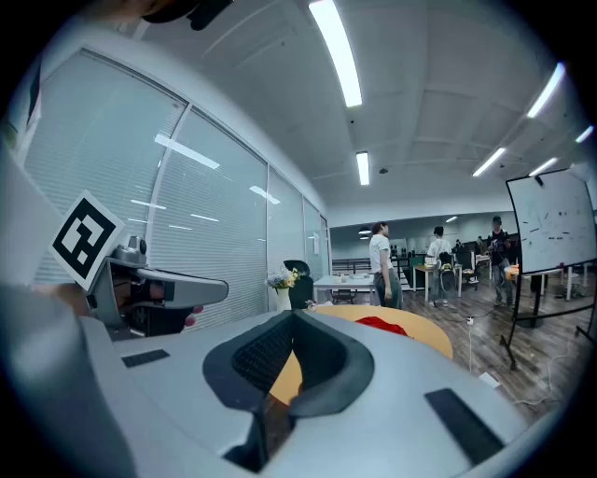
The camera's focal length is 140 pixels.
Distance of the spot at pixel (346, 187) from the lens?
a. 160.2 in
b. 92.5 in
a. 160.2 in

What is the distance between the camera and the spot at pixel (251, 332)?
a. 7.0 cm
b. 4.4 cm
a. 7.0 cm

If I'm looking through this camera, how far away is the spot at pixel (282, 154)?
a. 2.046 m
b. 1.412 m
a. 2.046 m

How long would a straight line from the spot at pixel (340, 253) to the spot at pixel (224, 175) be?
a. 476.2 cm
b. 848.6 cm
a. 476.2 cm

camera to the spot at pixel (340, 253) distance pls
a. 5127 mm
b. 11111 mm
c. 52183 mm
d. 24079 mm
a. 5127 mm

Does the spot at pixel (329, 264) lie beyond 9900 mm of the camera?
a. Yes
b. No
b. No

